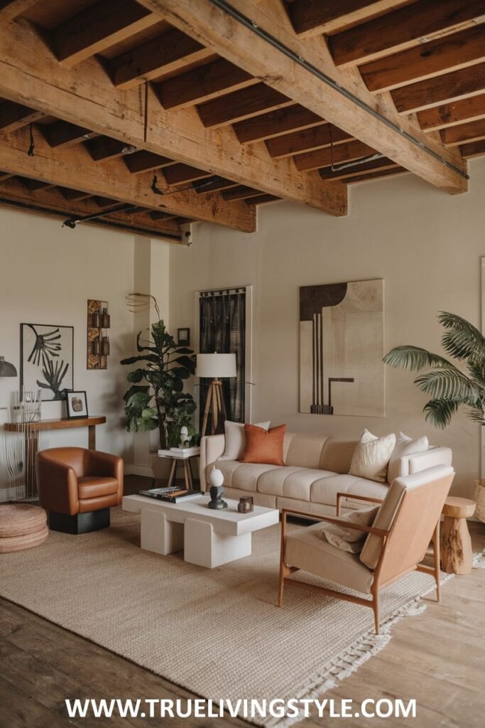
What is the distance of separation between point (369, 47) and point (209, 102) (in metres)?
1.44

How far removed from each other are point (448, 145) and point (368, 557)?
3.55 m

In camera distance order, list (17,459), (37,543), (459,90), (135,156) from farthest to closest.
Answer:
(17,459), (135,156), (37,543), (459,90)

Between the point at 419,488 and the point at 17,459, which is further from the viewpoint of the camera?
the point at 17,459

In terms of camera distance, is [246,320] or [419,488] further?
[246,320]

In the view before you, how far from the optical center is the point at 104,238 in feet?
24.6

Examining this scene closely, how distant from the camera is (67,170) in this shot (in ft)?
16.7

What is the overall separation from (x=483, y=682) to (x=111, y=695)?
5.43 feet

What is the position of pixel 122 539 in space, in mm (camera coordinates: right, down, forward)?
(-986, 1443, 4910)

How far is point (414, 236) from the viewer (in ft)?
19.0

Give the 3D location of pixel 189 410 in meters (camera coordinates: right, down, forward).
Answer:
(-0.61, 0.54, 6.96)

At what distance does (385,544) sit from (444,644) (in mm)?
587

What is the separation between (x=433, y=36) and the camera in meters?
3.18

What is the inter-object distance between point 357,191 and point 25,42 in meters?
3.75

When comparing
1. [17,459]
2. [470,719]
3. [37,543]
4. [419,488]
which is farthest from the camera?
[17,459]

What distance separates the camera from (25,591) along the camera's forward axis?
12.3ft

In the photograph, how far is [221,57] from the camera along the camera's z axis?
12.3 feet

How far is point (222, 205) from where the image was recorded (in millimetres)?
6695

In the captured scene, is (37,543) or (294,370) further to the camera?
(294,370)

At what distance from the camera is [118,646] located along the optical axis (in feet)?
9.86

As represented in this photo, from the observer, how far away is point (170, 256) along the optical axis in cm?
789

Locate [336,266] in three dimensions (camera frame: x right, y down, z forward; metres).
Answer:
(0.99, -1.03, 6.32)

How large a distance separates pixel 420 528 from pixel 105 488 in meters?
2.84
